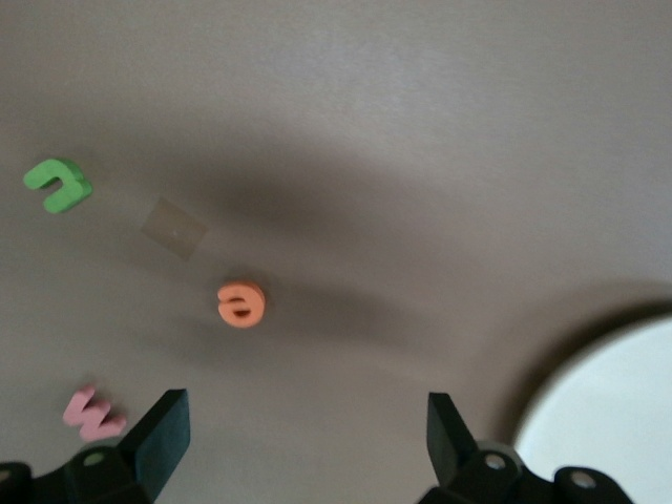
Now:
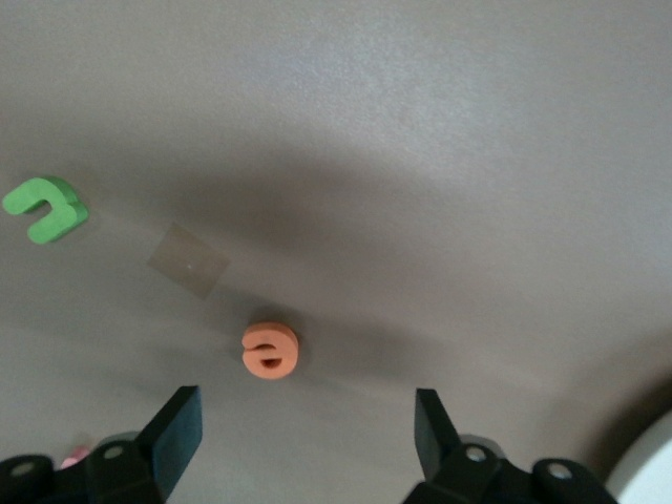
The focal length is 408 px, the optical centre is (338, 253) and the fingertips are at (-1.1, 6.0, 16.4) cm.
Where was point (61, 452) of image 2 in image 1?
[71, 388]
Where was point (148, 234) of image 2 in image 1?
[141, 206]
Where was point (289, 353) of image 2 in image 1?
[257, 306]
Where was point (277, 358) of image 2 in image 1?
[246, 310]
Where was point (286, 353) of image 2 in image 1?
[254, 306]
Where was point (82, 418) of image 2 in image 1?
[86, 360]
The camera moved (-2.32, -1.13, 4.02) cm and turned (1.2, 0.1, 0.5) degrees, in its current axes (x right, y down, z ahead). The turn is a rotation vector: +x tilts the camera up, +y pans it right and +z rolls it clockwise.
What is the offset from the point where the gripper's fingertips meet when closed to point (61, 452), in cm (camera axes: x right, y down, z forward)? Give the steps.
Match in image 1: (71, 388)
Lens distortion: small
With the camera's turn undone = (71, 388) rotated by (-1.2, -0.1, -0.5) degrees = (69, 400)
Parallax in y = 400 - 452 = -52 px
Pixels from centre = 400 - 253 = 147 px
Depth = (focal length · move down - pixels from centre · move ahead) / parallax = (408 · (-1.13) - 147 · 4.02) / (-52) = (-461.04 - 590.94) / (-52) = -1051.98 / (-52) = 20.2 cm
Right of the camera ≈ -13.9 cm
Down from the camera ≈ 10.0 cm
Offset = (right, down, depth) - fingertips = (-13.9, 10.0, 20.2) - (-1.1, 6.0, 16.4) = (-12.8, 4.0, 3.8) cm
If I closed now, would that point be between the fingertips? no
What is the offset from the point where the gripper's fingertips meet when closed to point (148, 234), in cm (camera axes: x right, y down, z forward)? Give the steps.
Match in image 1: (141, 206)
Lens distortion: small
With the camera's turn undone = (141, 206) rotated by (-1.2, -0.1, -0.5) degrees = (140, 216)
Parallax in y = 216 - 234 = -18 px
Pixels from centre = 216 - 253 = -37 px
Depth = (focal length · move down - pixels from centre · move ahead) / parallax = (408 · (-1.13) - (-37) · 4.02) / (-18) = (-461.04 - (-148.74)) / (-18) = -312.3 / (-18) = 17.4 cm
Right of the camera = (x - centre x) · depth / focal length = (148 - 338) · 17.4 / 408 = -8.1 cm
Down from the camera = (y - centre y) · depth / focal length = (234 - 253) · 17.4 / 408 = -0.8 cm
Offset = (right, down, depth) - fingertips = (-8.1, -0.8, 17.4) - (-1.1, 6.0, 16.4) = (-7.0, -6.8, 1.0) cm
If I closed now, would that point be between the fingertips? no
